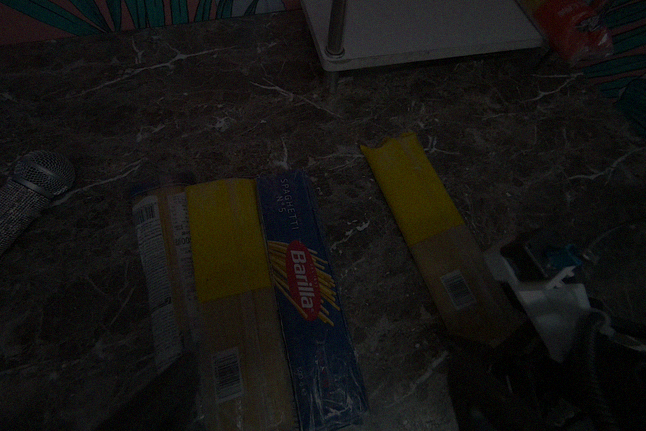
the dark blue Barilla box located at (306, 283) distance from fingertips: 0.183 metres
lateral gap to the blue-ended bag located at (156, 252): 0.176 metres left
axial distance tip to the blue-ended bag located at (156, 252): 0.174 metres
